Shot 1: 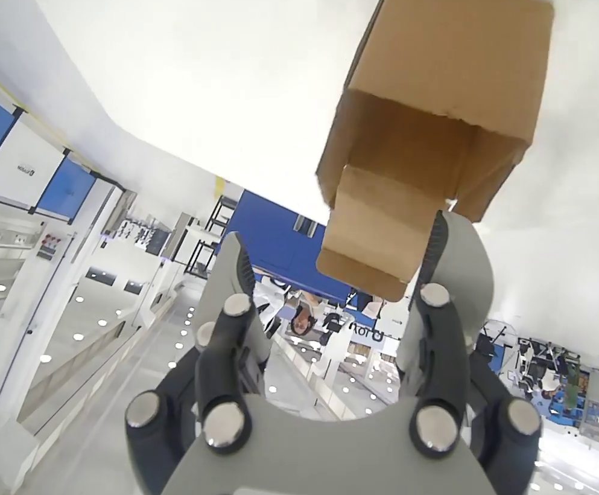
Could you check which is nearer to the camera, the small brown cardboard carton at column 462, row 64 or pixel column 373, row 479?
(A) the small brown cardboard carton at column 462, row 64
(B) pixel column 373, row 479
(B)
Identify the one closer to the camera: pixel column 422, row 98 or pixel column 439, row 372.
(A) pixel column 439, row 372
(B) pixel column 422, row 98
(A)
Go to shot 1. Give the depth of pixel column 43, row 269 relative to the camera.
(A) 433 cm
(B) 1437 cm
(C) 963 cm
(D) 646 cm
(A)
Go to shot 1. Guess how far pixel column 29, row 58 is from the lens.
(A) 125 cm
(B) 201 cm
(B)
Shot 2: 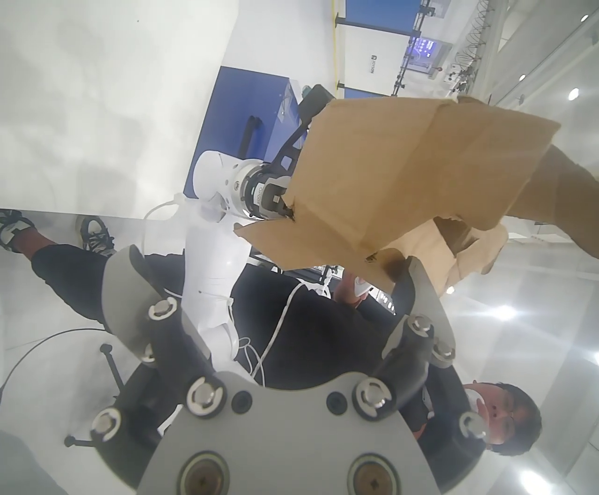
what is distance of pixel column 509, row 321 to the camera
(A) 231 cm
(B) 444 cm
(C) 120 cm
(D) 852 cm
(B)
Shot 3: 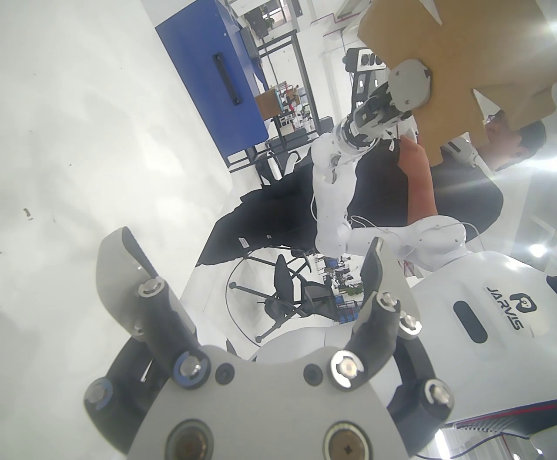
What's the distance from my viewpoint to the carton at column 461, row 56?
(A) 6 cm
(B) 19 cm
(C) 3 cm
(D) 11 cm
(B)
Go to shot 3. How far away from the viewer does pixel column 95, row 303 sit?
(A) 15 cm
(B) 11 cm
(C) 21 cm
(C)
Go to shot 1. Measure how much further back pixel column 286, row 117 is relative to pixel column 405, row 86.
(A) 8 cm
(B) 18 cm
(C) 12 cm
(B)
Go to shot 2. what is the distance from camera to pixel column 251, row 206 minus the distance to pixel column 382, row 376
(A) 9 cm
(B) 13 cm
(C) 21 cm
(C)
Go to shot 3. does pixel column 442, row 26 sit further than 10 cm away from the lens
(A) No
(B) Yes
(B)
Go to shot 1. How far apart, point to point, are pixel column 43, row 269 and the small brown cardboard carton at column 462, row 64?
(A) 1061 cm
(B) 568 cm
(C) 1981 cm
(B)
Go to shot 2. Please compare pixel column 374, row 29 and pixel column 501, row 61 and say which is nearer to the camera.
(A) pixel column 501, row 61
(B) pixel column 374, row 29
(B)
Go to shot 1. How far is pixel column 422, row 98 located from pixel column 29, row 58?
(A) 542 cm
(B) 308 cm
(B)
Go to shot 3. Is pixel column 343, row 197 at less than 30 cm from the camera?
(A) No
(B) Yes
(A)
